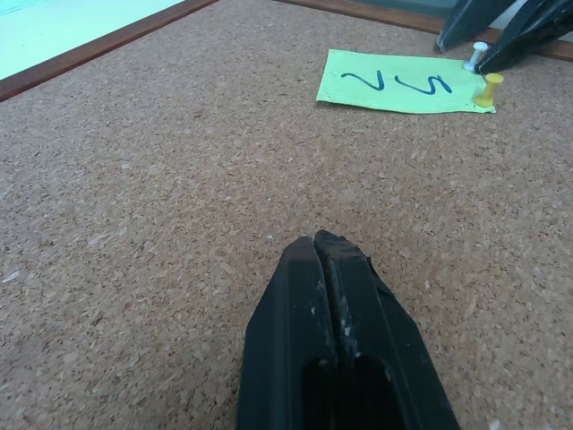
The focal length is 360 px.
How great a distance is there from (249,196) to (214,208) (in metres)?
0.013

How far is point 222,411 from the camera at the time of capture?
0.083 meters

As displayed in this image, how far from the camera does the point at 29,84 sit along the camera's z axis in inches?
7.32

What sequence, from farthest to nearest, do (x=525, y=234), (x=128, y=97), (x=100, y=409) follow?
(x=128, y=97) → (x=525, y=234) → (x=100, y=409)

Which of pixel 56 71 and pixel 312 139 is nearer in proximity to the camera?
pixel 312 139

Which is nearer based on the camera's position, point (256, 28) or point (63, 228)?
point (63, 228)

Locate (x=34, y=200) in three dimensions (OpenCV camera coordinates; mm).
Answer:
(-93, -6, 129)

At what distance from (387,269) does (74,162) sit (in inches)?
5.00

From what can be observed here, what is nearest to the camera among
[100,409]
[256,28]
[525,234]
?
[100,409]

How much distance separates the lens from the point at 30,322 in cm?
9.9

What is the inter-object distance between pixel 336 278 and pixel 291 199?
0.183 feet

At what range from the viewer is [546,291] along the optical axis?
9.7cm

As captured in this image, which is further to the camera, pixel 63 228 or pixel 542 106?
pixel 542 106

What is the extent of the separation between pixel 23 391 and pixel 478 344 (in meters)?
0.115

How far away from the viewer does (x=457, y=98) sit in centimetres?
15.7

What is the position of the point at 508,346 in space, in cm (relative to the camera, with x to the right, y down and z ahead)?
(5.7, 3.3, 8.8)

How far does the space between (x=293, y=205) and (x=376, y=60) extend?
0.360ft

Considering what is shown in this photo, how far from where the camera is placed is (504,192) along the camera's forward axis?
0.120m

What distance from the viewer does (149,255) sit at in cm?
11.1

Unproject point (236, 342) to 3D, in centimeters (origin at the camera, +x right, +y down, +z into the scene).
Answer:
(-1.3, 3.3, 9.3)

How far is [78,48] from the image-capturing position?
0.694ft

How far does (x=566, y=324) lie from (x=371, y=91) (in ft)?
0.388

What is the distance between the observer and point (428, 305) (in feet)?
0.316
